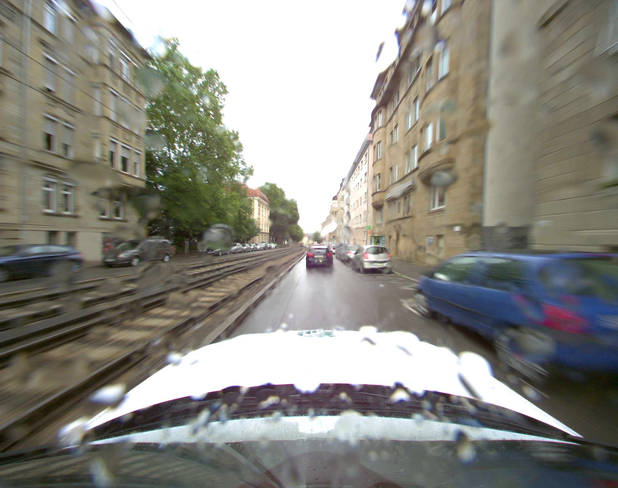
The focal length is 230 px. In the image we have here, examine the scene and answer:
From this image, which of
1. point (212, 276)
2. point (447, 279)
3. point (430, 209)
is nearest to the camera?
point (447, 279)

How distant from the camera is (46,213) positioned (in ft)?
45.0

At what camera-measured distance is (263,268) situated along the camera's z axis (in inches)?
574

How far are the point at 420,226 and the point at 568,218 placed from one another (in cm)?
897

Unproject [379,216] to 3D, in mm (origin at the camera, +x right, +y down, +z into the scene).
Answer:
(7463, -2871, 26115)

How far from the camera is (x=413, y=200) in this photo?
16.3 m

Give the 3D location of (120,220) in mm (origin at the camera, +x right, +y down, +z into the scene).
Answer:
(-16119, -1859, 19281)

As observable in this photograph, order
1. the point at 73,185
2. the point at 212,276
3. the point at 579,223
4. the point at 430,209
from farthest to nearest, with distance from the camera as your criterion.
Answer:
the point at 73,185 → the point at 430,209 → the point at 212,276 → the point at 579,223

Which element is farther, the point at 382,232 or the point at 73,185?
the point at 382,232

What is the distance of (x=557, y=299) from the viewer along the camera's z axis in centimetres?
240

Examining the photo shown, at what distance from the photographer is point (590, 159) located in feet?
18.9

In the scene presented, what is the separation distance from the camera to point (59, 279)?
9411 millimetres

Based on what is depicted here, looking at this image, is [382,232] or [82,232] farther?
[382,232]

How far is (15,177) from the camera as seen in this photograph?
40.7 ft

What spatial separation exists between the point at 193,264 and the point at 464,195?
599 inches

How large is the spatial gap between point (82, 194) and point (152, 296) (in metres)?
15.8

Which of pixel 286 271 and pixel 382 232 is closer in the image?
pixel 286 271

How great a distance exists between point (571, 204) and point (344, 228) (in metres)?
50.1

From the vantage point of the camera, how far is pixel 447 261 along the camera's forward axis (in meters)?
4.35

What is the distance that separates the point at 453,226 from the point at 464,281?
358 inches

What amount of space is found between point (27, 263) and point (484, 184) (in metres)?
19.3

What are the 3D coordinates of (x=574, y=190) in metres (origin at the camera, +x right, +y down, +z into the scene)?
(6.85, -1.34, 6.05)

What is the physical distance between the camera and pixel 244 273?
11844 millimetres
